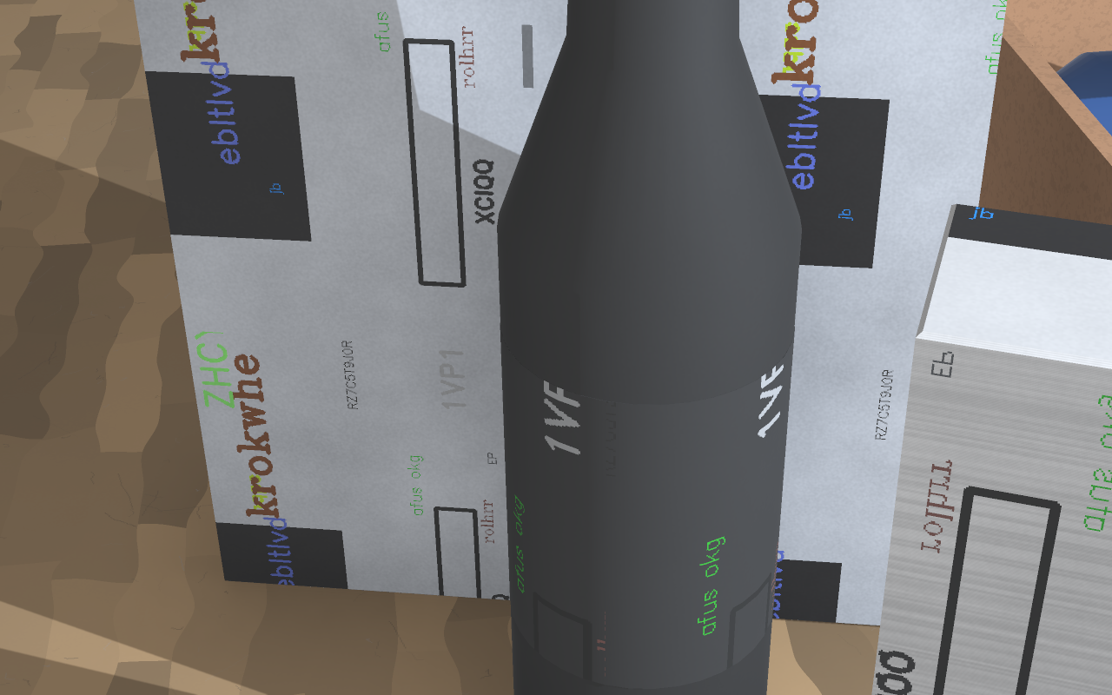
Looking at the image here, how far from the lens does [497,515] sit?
0.441 metres

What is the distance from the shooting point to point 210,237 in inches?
15.91

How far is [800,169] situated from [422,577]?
153mm

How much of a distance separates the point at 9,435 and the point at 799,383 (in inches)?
9.75

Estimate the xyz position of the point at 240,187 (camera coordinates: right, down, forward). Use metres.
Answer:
(-0.072, -0.036, 0.396)

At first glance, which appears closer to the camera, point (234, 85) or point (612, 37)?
point (612, 37)

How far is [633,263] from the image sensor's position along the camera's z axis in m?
0.318

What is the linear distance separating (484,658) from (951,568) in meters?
0.207

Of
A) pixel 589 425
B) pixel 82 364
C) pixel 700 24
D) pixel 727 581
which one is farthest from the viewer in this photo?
pixel 82 364

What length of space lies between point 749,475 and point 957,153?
84mm

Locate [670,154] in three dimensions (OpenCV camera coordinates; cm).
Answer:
(2.1, -3.5, 31.3)

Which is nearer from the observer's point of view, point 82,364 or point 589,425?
point 589,425

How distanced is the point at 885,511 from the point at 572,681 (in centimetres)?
9.5

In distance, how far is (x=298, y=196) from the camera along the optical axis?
0.395 meters

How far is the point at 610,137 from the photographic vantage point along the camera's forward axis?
1.031ft

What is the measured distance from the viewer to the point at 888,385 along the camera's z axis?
405mm

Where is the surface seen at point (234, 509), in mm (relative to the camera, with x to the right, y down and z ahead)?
(-83, 42, 450)

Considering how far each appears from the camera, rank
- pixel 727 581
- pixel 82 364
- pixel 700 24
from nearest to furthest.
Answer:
1. pixel 700 24
2. pixel 727 581
3. pixel 82 364

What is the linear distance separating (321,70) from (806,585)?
178 millimetres

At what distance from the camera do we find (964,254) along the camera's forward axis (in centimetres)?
24.9

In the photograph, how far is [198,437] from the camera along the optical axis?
518 millimetres

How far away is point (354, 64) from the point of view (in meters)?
0.375
